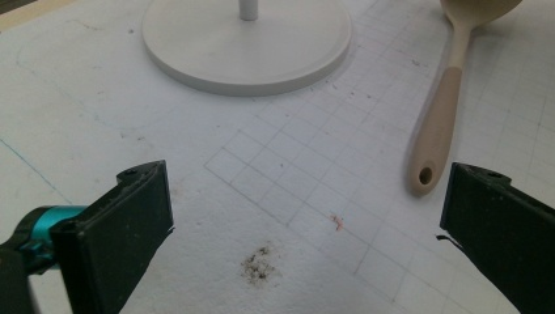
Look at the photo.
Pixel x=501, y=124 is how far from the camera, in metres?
It's 0.232 metres away.
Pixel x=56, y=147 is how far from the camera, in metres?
It's 0.203 metres away.
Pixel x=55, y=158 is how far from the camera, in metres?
It's 0.197 metres away.
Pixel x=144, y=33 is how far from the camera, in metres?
It's 0.267 metres away.
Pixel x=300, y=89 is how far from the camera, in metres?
It's 0.246 metres away.
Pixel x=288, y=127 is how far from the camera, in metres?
It's 0.221 metres away.
